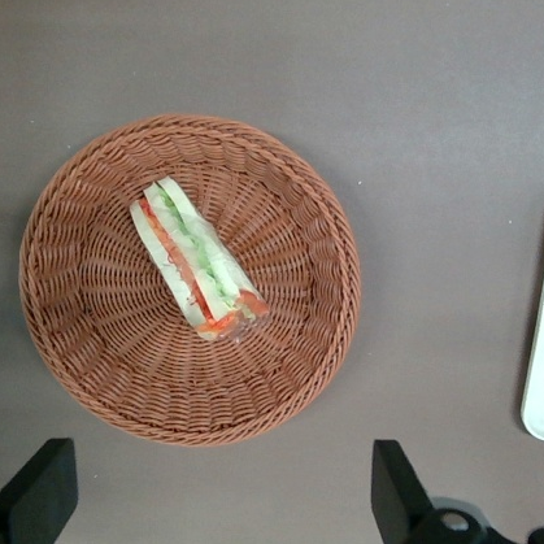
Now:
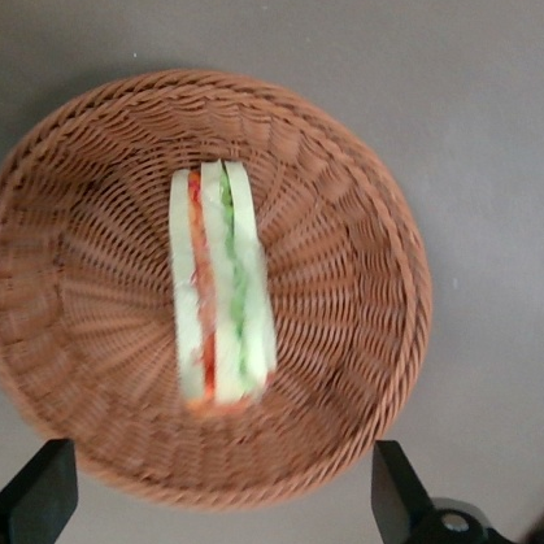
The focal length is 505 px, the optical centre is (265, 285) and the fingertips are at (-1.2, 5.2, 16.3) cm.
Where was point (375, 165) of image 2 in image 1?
[248, 130]
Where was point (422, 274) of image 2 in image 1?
[319, 183]
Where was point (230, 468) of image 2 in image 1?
[274, 393]
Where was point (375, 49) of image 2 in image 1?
[218, 59]
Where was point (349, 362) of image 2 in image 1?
[316, 274]
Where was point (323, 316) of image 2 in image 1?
[280, 251]
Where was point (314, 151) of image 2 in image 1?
[208, 142]
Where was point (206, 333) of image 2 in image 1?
[191, 285]
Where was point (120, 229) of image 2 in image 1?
[115, 263]
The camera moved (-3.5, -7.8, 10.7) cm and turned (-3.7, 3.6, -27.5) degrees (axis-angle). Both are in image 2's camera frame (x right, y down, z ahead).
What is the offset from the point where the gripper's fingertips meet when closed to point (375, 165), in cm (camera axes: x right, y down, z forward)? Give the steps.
Same point in image 1: (248, 130)
Lens distortion: small
With the camera's turn undone = (248, 130) rotated by (3.7, -3.6, 27.5) degrees = (300, 97)
Parallax in x = 300 − 375 = -75 px
Pixels from centre = 300 − 265 = 35 px
Depth = (focal length × move right − pixels from centre × move ahead) ÷ parallax = (505 × (-3.5) − 35 × 10.7) ÷ (-75) = (-1767.5 − 374.5) ÷ (-75) = -2142 ÷ (-75) = 28.6 cm
Right of the camera = (x − centre x) × depth ÷ focal length = (375 − 265) × 28.6 ÷ 505 = 6.2 cm
Down from the camera = (y − centre y) × depth ÷ focal length = (165 − 285) × 28.6 ÷ 505 = -6.8 cm
Offset = (right, down, depth) − fingertips = (6.2, -6.8, 28.6) − (-1.2, 5.2, 16.3) = (7.4, -12.0, 12.3) cm
Between the fingers? no
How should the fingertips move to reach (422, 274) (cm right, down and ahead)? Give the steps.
Same point in image 1: (319, 183)
Lens distortion: small
With the camera's turn undone = (319, 183) rotated by (3.7, -3.6, 27.5) degrees = (338, 180)
Parallax in y = 180 − 274 = -94 px
Pixels from centre = 180 − 285 = -105 px
Depth = (focal length × move down − pixels from centre × move ahead) ÷ parallax = (505 × (-7.8) − (-105) × 10.7) ÷ (-94) = (-3939 − (-1123.5)) ÷ (-94) = -2815.5 ÷ (-94) = 30.0 cm
Right of the camera = (x − centre x) × depth ÷ focal length = (422 − 265) × 30.0 ÷ 505 = 9.3 cm
Down from the camera = (y − centre y) × depth ÷ focal length = (274 − 285) × 30.0 ÷ 505 = -0.7 cm
Offset = (right, down, depth) − fingertips = (9.3, -0.7, 30.0) − (-1.2, 5.2, 16.3) = (10.5, -5.9, 13.7) cm
Between the fingers? no
